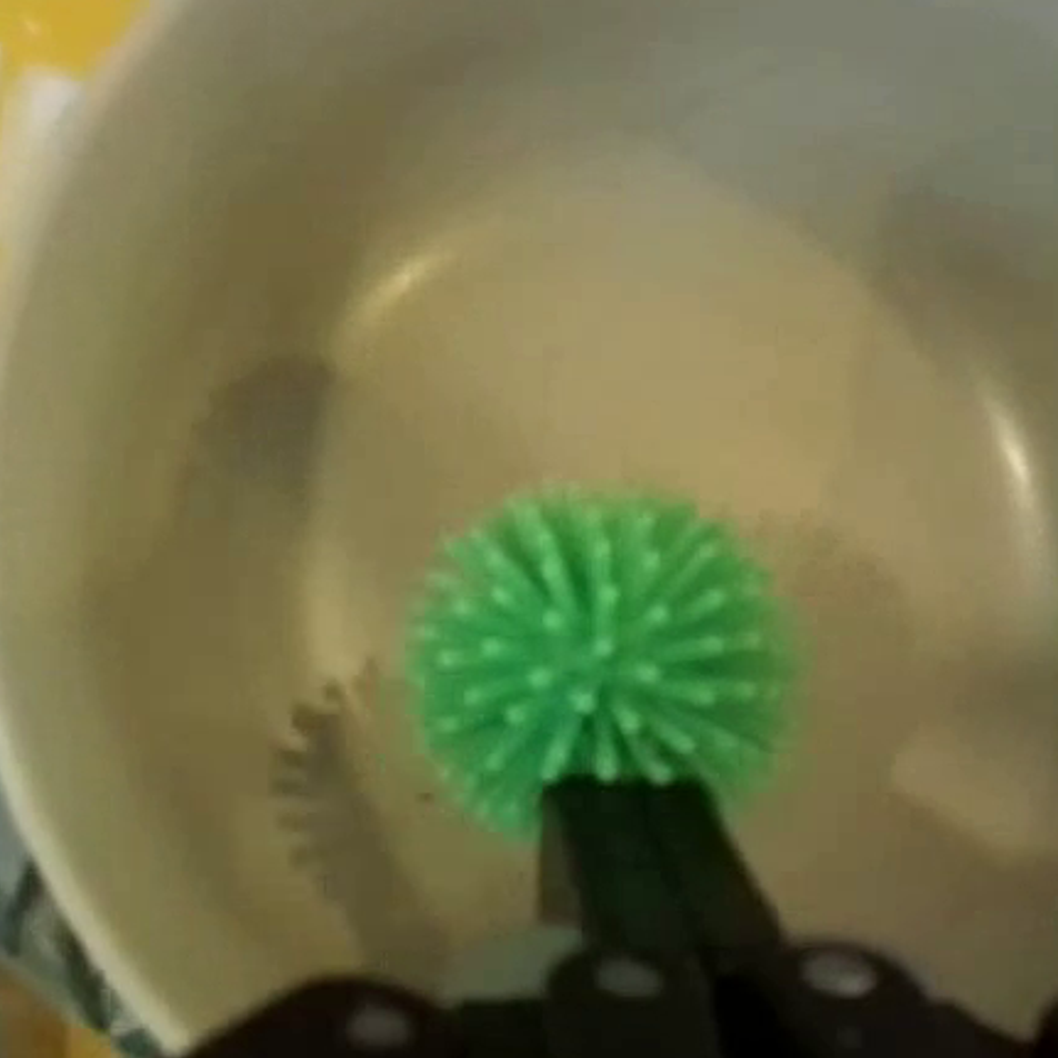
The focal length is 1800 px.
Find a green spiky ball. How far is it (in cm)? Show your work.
Location: (595, 654)
Endpoints: (412, 685), (779, 618)
Size in pixels = sqrt((779 - 412)^2 + (685 - 618)^2) = 373 px
Actual size: about 3.7 cm
Depth = focal length * actual size / size in pixels = 1800 * 3.7 / 373 = 17.9 cm
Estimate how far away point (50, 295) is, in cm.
17.3
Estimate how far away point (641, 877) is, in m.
0.146
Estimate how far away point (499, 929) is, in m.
0.222
